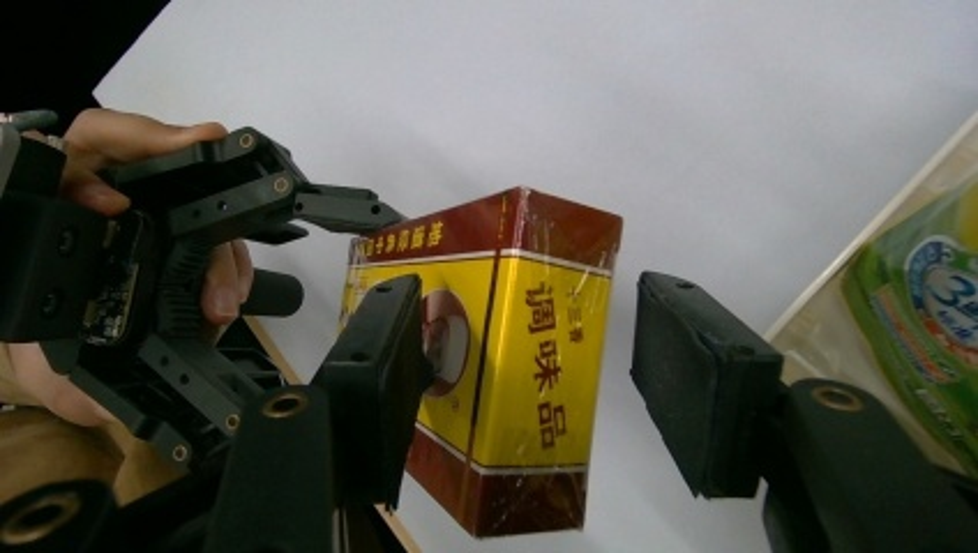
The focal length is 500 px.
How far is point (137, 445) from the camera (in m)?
0.338
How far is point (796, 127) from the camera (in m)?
0.261
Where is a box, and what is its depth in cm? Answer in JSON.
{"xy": [497, 374], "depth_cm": 9.3}
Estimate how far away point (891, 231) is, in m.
0.171
